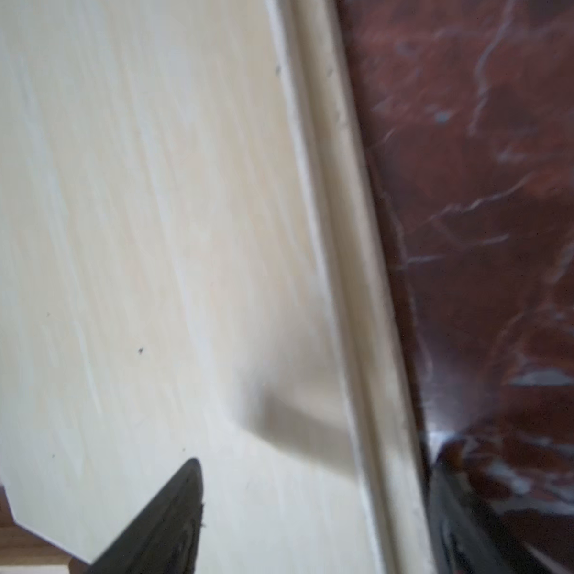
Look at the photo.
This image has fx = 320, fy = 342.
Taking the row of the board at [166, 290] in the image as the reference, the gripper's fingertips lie below it.
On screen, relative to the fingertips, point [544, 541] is lower.
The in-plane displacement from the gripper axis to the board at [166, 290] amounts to 52 mm left and 37 mm up.
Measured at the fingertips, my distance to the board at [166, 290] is 74 mm.
